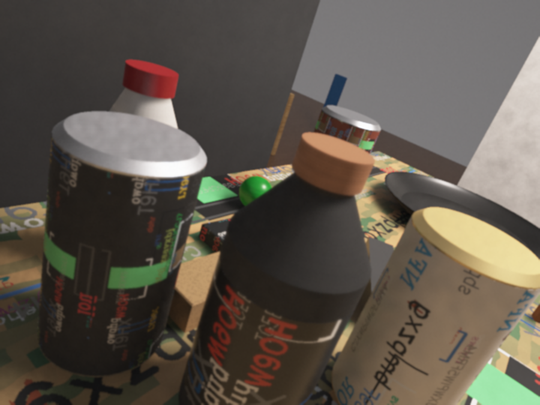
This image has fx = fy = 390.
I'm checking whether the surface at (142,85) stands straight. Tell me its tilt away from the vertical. 0°
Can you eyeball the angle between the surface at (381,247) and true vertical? 90°
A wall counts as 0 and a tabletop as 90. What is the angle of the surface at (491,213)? 63°
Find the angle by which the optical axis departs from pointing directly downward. 66°
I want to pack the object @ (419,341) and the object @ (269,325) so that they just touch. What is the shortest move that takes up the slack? 2.5cm
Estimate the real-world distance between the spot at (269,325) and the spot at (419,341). 8.2cm
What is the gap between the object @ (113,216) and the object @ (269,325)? 2.0cm
